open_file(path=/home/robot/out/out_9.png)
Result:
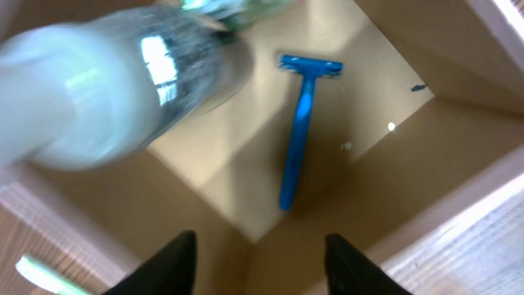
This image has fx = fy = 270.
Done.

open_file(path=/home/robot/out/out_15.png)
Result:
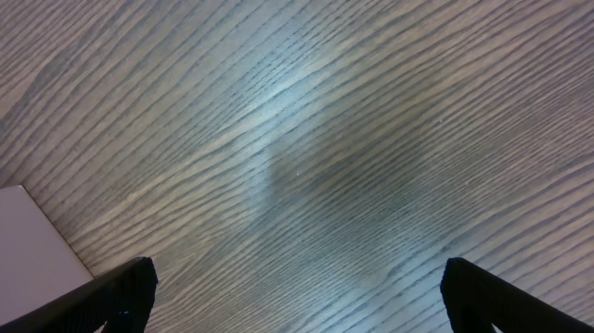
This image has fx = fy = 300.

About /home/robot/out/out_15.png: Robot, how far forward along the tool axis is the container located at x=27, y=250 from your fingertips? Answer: 4.1 inches
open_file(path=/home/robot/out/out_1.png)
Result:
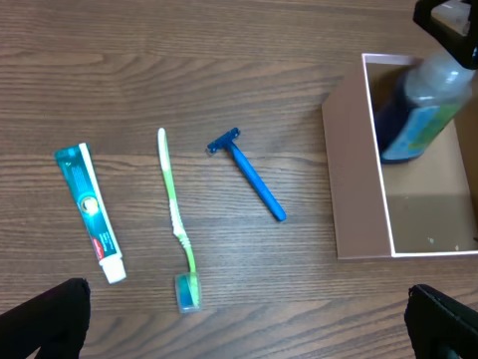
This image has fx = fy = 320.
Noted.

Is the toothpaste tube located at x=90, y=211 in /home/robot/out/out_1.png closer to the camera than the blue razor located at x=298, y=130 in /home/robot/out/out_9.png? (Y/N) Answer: N
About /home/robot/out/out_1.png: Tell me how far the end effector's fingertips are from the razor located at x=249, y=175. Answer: 9.9 inches
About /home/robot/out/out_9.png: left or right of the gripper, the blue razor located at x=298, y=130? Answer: Right
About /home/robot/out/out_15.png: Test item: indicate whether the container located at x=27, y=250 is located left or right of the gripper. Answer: Left
